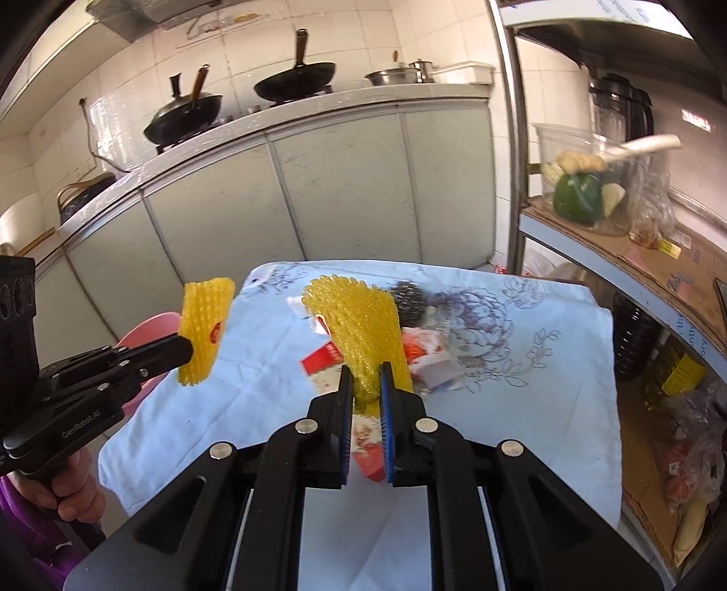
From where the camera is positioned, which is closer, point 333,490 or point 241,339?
point 333,490

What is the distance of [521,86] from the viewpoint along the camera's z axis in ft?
1.012

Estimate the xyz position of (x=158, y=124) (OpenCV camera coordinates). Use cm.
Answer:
(-69.8, -59.6, 61.3)

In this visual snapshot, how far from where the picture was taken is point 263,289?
1.418ft

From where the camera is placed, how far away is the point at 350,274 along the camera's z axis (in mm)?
404

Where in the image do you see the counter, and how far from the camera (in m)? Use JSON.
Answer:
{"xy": [318, 114], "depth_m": 0.644}

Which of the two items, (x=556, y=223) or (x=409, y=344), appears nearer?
(x=409, y=344)

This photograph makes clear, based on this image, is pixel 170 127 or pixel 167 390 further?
pixel 170 127

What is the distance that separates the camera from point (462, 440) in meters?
0.071

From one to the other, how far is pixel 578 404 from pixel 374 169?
795 mm

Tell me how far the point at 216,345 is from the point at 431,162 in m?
0.885

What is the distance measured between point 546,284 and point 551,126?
0.284m

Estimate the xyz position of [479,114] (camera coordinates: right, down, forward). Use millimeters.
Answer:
(416, -668, 786)

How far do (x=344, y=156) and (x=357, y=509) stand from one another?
0.809 meters

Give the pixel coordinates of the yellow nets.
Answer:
(359, 328)

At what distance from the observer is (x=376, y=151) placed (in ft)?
2.493

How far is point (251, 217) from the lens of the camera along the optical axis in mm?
733

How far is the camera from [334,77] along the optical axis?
3.339 ft

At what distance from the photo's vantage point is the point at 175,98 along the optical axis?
63.2 centimetres
